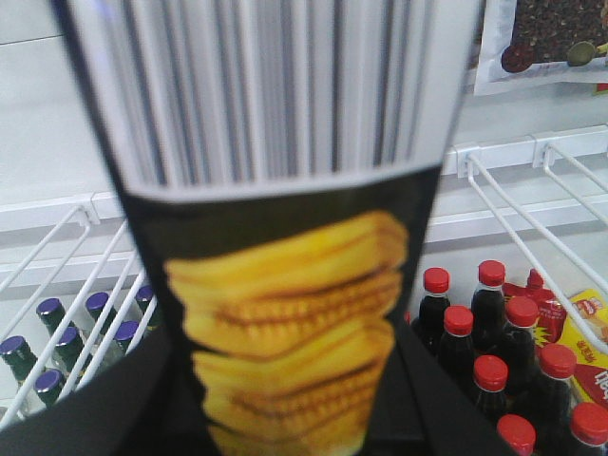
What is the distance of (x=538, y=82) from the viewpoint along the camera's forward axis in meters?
0.427

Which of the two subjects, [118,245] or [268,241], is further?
[118,245]

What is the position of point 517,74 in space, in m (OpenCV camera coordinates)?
(0.199, -0.121, 0.419)

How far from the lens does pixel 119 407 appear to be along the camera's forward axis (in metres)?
0.069

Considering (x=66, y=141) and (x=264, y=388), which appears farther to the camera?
(x=66, y=141)

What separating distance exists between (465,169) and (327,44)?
524 mm

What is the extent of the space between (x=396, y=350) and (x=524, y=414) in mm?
491

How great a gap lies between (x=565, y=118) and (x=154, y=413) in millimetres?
582

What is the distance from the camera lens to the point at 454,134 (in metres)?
0.528

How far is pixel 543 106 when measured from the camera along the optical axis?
1.724 feet

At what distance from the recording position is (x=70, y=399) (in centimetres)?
7.1

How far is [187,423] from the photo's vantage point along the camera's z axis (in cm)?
7.8

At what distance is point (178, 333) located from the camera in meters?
0.066

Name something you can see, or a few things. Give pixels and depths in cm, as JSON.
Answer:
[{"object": "black pouch", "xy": [286, 286], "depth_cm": 5.9}]

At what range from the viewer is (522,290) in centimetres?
64.2

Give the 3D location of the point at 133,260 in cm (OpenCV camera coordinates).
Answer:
(-20.2, 6.3, 59.1)

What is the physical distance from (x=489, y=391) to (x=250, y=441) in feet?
1.498

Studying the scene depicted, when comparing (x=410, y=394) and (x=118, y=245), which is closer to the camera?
(x=410, y=394)
